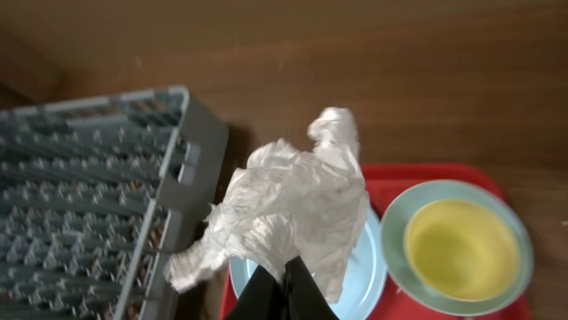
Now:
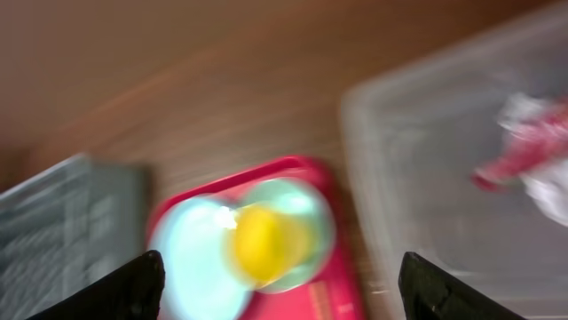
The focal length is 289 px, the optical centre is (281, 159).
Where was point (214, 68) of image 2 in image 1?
[353, 53]
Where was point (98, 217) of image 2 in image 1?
[185, 161]
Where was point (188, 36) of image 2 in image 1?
[337, 12]
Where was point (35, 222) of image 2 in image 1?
[76, 147]
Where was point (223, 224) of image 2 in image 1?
hidden
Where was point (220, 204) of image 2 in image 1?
hidden
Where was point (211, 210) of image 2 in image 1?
hidden
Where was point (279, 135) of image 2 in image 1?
[430, 140]
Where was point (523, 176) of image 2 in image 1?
out of view
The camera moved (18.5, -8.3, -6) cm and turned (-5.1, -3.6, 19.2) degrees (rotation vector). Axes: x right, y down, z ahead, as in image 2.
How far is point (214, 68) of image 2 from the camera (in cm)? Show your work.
In image 1: (353, 53)
Lens distortion: small
Corrected for the turn = (353, 53) rotated by (5.1, 3.6, -19.2) degrees = (330, -1)
Disparity in x = 330 − 214 = 116 px
Pixels from centre = 330 − 281 = 49 px
Depth = (focal length × move right − pixels from centre × move ahead) ÷ disparity = (289 × 18.5 − 49 × (-6)) ÷ 116 = (5346.5 − (-294)) ÷ 116 = 5640.5 ÷ 116 = 48.6 cm
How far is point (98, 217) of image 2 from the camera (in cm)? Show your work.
In image 1: (185, 161)
Lens distortion: small
Corrected for the turn = (185, 161) rotated by (5.1, 3.6, -19.2) degrees = (206, 164)
Disparity in x = 206 − 98 = 108 px
Pixels from centre = 206 − 281 = -75 px
Depth = (focal length × move right − pixels from centre × move ahead) ÷ disparity = (289 × 18.5 − (-75) × (-6)) ÷ 108 = (5346.5 − 450) ÷ 108 = 4896.5 ÷ 108 = 45.3 cm
